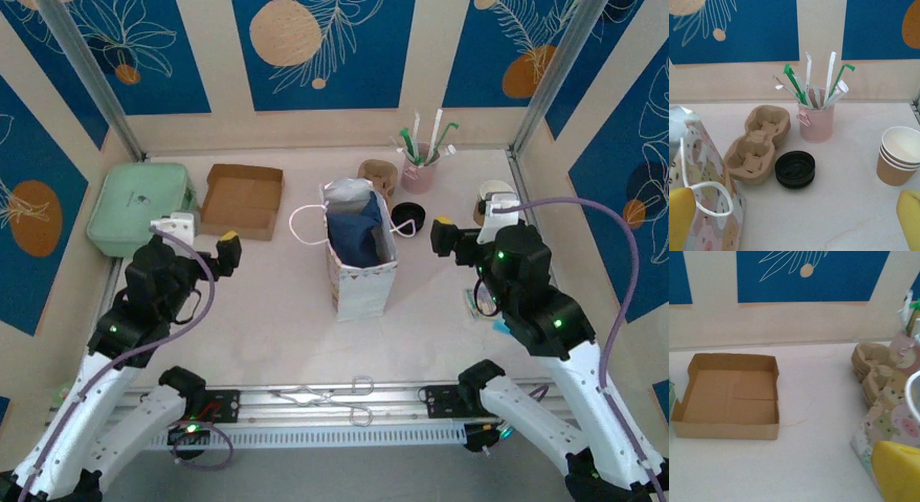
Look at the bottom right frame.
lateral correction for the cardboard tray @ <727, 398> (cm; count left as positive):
9.3
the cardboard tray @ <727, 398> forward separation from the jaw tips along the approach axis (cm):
35.2
